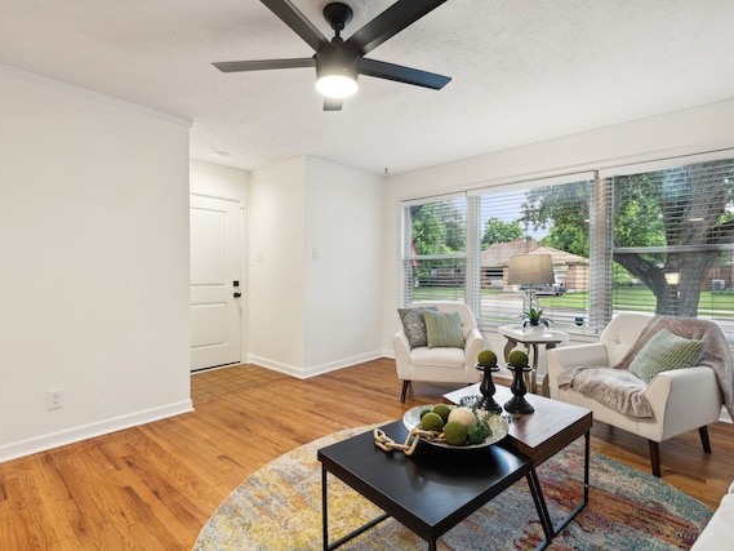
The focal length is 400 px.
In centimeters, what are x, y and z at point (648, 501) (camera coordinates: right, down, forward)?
(143, 115, 203)

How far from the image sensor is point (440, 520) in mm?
1214

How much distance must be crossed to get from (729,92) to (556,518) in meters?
3.21

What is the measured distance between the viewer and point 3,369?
2499mm

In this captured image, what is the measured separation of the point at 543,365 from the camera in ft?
13.4

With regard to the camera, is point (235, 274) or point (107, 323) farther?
point (235, 274)

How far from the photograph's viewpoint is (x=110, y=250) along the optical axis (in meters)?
2.94

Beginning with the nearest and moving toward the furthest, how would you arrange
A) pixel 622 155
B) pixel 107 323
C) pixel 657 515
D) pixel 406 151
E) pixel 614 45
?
pixel 657 515 → pixel 614 45 → pixel 107 323 → pixel 622 155 → pixel 406 151

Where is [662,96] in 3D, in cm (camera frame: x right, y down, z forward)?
(219, -133, 296)

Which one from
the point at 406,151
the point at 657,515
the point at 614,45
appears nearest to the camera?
the point at 657,515

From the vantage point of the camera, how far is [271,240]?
15.7 feet

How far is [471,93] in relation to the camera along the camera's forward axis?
292 centimetres

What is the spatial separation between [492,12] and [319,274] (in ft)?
10.2

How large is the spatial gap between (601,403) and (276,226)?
143 inches

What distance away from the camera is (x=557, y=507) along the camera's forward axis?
1.98m

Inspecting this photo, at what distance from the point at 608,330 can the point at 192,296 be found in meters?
4.20

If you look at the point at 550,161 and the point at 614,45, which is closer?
the point at 614,45

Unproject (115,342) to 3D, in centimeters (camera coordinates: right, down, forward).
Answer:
(-190, 50, 297)

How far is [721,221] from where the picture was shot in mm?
3199

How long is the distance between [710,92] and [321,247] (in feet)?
11.8

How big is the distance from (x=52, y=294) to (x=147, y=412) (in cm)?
113

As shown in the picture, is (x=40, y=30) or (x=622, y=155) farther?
(x=622, y=155)

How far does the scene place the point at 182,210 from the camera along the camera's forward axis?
3.35 metres
